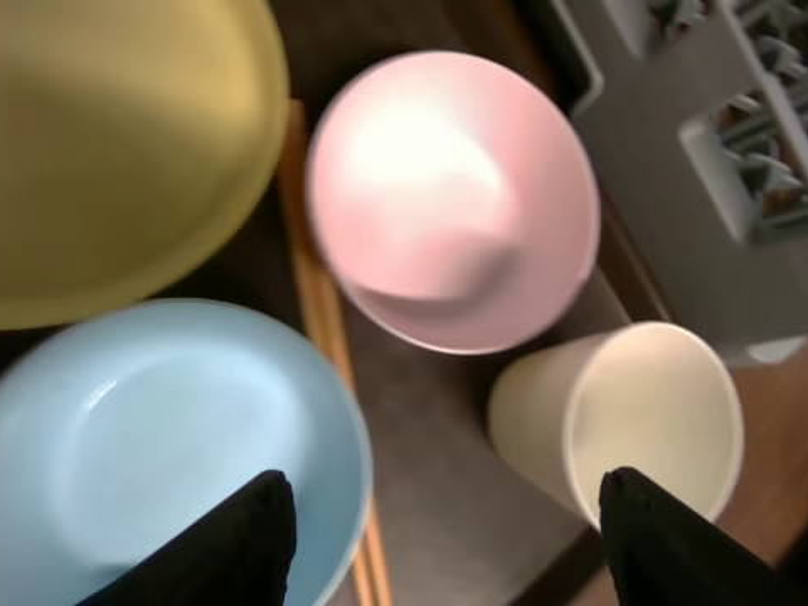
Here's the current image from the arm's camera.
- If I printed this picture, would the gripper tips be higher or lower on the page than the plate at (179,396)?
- The gripper tips are lower in the picture.
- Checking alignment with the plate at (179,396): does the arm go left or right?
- That's left.
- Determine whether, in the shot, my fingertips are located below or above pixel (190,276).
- The fingertips appear below pixel (190,276) in the shot.
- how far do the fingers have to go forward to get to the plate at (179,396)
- Approx. 4.1 in.
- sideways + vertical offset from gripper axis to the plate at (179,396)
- It's 4.1 in left and 2.1 in down in the gripper's frame.
